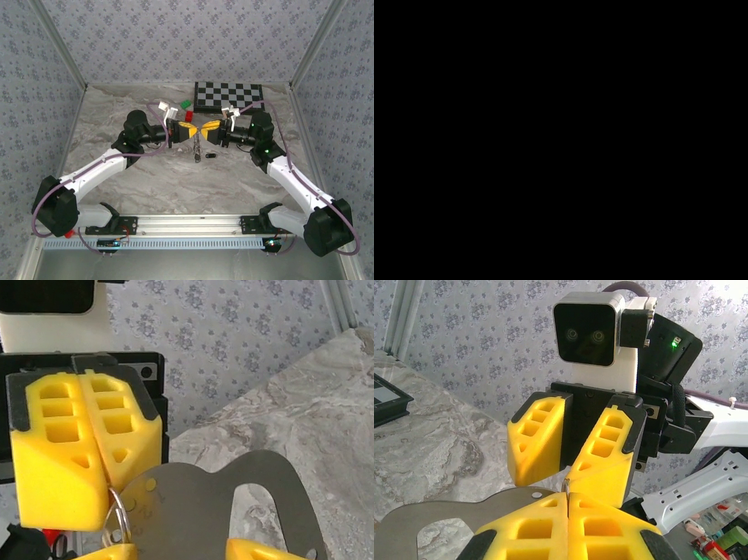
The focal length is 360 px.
Query: For alignment with the flat grey metal tag at column 194, row 495, what lateral step should the arm take (inches)? Format: JSON Positive means left.
Result: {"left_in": -0.2}
Query: The flat grey metal tag at column 194, row 495: still ahead of the fingertips after they advance 0.4 inches in the direction they face? Format: JSON
Result: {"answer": true}
